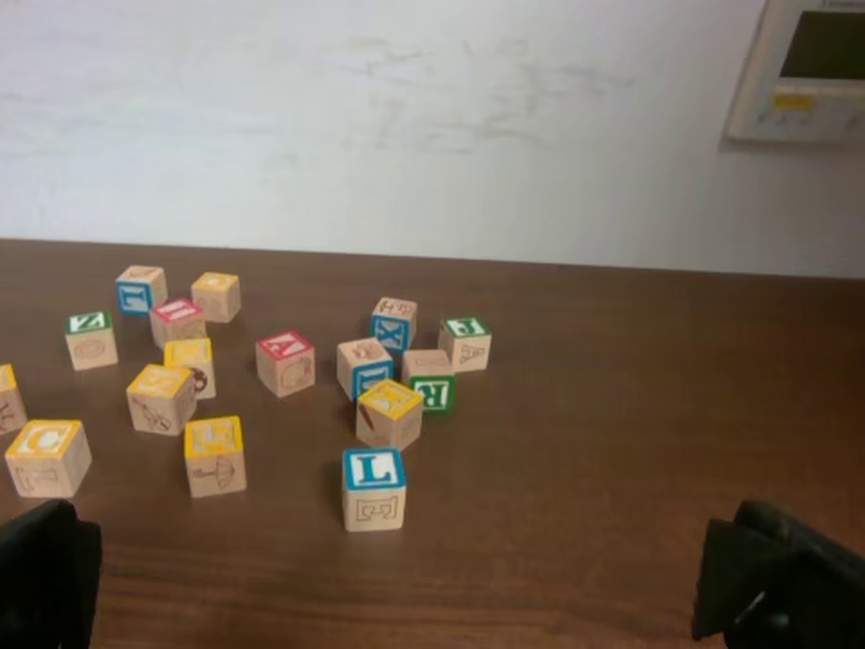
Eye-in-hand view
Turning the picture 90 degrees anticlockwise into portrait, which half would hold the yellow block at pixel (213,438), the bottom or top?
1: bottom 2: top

1

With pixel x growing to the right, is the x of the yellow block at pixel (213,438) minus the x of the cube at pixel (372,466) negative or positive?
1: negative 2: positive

1

